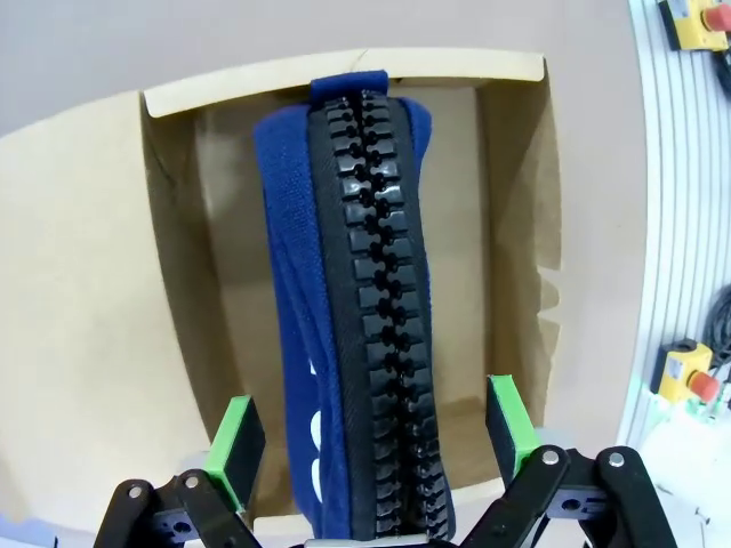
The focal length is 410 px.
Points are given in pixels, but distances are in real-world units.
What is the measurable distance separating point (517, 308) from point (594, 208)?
4.50 inches

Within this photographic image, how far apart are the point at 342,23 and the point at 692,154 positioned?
0.505 m

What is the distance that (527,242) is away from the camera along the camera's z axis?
215 mm

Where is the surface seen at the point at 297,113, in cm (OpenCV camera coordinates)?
(-2.5, -5.9, 13.7)

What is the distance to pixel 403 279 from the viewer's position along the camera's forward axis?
0.123 meters

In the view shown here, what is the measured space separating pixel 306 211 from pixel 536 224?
5.22 inches

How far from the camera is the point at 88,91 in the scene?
0.202m

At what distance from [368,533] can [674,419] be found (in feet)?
2.030

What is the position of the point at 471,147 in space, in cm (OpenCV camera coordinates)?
(6.6, -8.4, 24.9)

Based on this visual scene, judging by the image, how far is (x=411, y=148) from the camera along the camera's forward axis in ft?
0.435

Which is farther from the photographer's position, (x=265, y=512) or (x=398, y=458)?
(x=265, y=512)

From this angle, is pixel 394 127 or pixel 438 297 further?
pixel 438 297

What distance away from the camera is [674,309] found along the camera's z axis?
48.0 centimetres

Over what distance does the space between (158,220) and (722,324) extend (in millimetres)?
745

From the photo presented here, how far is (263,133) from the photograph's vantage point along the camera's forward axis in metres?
0.139

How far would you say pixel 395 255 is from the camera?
0.123 m

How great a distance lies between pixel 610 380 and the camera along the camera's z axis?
321mm

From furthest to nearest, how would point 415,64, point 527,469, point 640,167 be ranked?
point 640,167 > point 415,64 > point 527,469

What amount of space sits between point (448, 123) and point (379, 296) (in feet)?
0.547

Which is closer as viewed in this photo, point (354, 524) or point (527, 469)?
point (527, 469)

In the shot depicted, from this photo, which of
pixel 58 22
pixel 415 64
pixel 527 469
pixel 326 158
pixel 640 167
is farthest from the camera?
pixel 640 167

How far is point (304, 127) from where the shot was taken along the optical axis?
5.21 inches

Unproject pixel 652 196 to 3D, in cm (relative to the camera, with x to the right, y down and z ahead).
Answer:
(36.0, -10.5, 42.9)
